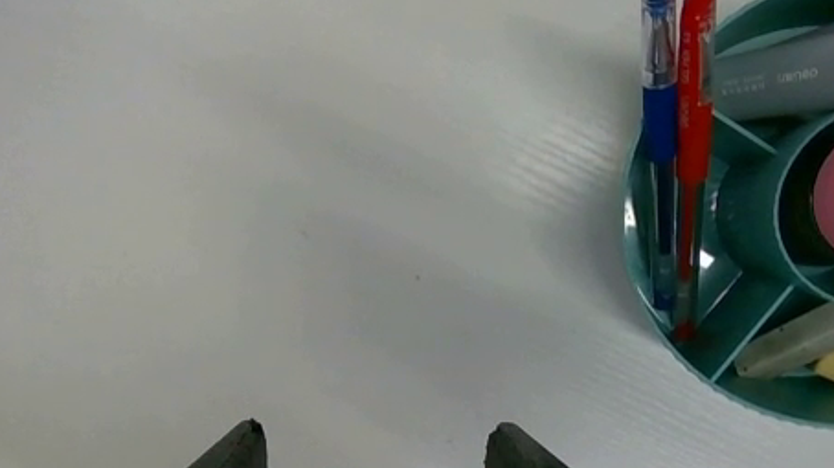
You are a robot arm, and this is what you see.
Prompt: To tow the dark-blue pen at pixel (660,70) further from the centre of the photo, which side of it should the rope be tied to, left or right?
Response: Right.

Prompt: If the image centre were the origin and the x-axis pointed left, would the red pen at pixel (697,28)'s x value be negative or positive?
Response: Negative.

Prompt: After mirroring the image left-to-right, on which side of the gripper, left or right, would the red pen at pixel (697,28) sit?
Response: Left.

